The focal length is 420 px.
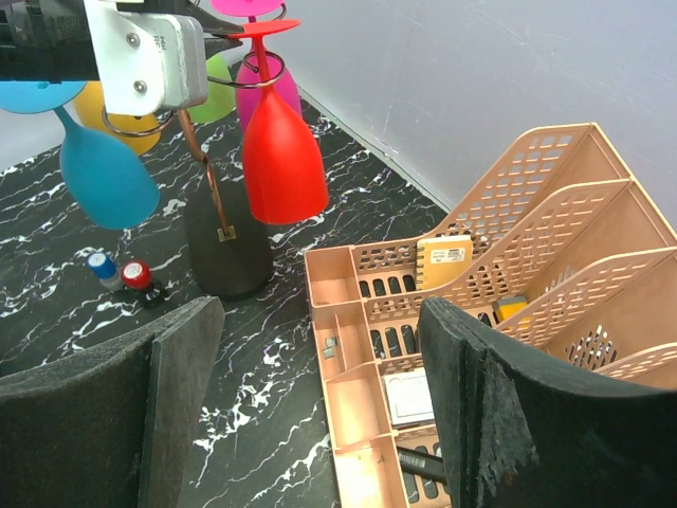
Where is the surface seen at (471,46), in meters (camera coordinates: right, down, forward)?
(0.178, -0.286, 0.557)

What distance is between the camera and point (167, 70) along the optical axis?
194 mm

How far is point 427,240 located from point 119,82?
0.445 m

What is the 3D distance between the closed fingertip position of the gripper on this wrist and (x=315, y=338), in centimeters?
40.8

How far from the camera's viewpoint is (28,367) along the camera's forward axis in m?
0.546

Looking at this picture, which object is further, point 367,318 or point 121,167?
point 367,318

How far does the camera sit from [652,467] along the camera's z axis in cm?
4.8

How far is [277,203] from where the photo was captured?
398mm

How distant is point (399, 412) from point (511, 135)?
1.325ft

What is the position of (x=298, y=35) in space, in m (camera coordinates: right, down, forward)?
(-0.079, -0.436, 0.811)

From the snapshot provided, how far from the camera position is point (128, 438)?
0.270 ft

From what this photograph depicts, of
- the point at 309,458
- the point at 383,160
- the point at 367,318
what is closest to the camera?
the point at 309,458

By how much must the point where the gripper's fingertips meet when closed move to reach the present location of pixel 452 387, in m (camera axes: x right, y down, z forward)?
(0.038, 0.018, -0.039)

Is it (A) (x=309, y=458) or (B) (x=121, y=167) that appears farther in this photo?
(A) (x=309, y=458)

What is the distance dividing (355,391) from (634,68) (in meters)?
0.479

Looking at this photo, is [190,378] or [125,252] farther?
[125,252]

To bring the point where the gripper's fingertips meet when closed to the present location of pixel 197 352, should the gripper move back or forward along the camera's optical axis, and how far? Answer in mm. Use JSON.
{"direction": "back", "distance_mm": 25}

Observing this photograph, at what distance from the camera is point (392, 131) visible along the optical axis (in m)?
0.757

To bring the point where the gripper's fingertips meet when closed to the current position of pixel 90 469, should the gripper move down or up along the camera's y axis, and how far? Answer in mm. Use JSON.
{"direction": "down", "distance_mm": 19}

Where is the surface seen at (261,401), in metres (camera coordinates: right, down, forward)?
(-0.101, 0.187, 0.539)

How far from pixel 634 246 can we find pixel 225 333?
1.638 feet

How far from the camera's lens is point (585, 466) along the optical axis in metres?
0.058

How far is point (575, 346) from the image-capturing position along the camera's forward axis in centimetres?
51.4

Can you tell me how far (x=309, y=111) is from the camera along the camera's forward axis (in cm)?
83.6

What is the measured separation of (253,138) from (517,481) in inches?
13.98

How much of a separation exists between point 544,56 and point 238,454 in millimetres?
607

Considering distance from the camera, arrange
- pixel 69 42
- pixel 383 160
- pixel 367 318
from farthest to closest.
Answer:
1. pixel 383 160
2. pixel 367 318
3. pixel 69 42
